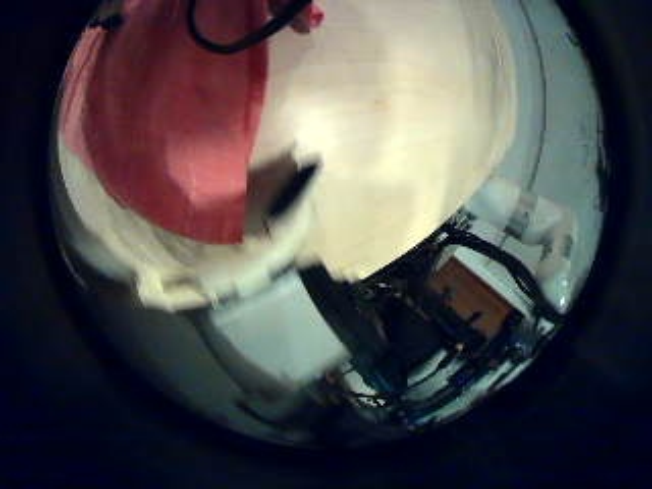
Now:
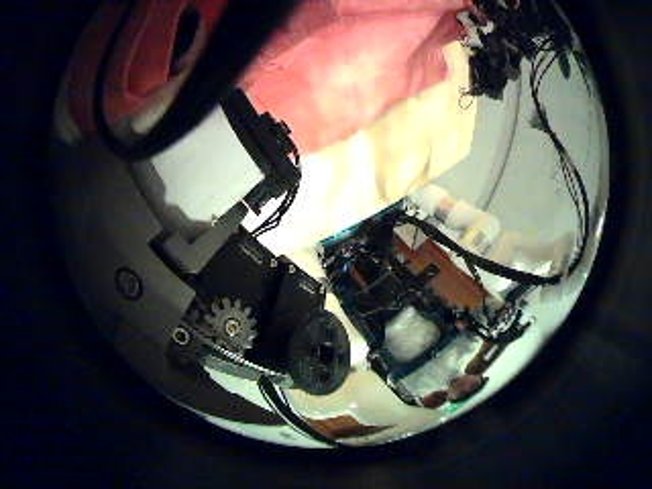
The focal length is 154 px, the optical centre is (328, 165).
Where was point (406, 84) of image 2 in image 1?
out of view
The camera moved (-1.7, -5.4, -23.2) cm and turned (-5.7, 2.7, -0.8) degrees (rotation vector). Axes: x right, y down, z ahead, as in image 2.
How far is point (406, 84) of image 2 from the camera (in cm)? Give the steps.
Match in image 1: out of view, so can't triangulate
Estimated depth ≈ 27.3 cm
